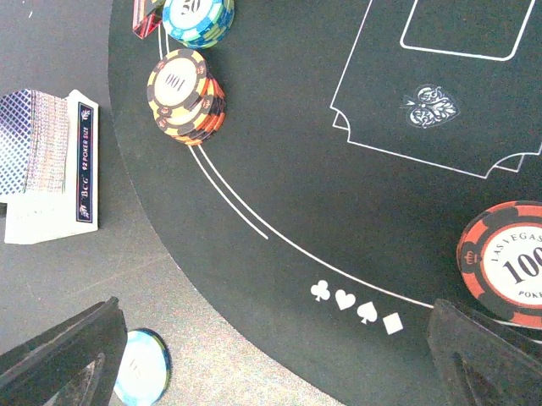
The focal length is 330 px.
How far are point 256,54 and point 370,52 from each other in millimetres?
62

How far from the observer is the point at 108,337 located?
87 millimetres

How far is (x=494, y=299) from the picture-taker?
0.11m

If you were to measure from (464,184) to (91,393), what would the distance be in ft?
0.48

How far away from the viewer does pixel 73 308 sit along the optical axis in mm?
209

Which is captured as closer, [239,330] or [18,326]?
[239,330]

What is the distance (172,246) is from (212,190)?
0.04 metres

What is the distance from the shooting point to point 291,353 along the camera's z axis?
0.15 m

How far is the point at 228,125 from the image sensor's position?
0.599 feet

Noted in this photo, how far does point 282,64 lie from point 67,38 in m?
0.19

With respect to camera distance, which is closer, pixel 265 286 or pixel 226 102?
pixel 265 286

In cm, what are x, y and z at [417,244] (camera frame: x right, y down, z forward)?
(6.2, 1.7, 13.7)

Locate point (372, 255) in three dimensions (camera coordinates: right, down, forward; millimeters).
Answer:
(45, 22, 143)

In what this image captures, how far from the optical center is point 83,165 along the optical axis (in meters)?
0.21

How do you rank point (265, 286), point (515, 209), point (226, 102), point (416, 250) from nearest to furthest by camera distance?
point (515, 209), point (416, 250), point (265, 286), point (226, 102)

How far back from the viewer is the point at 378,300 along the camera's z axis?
0.458 feet

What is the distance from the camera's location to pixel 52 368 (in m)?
0.07

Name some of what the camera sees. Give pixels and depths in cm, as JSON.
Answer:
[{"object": "pale chip", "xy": [142, 366], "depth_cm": 17.8}, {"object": "deck", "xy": [34, 144], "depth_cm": 19.2}, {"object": "red chip", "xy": [507, 265], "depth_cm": 11.0}, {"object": "blue chip", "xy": [196, 17], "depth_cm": 18.1}]
